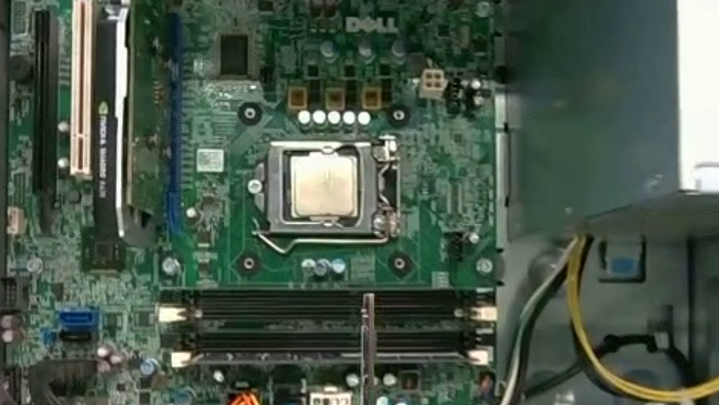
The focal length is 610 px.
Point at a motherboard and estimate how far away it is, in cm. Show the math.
Position in the image: (253, 131)
Endpoints: (9, 174), (495, 174)
Apparent span = 495 - 9 = 486 px
Actual span ≈ 24.3 cm
Distance from the camera = focal length × actual span / apparent span = 610 × 24.3 / 486 = 30.5 cm
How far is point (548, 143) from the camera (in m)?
0.266
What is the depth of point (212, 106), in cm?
30.4
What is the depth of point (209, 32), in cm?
30.5
